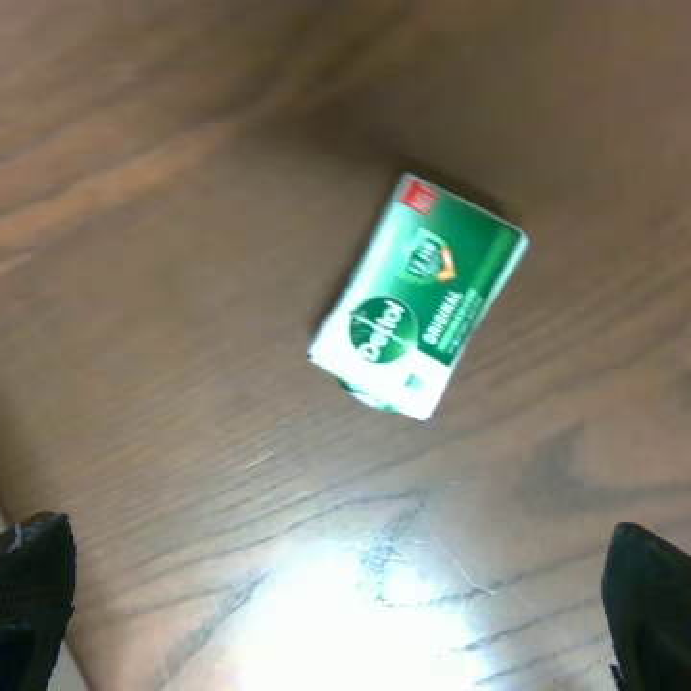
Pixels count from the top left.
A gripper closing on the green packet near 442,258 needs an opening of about 5.2 cm.
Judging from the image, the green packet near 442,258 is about 9.0 cm long.
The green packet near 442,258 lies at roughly 24.8 cm from the camera.
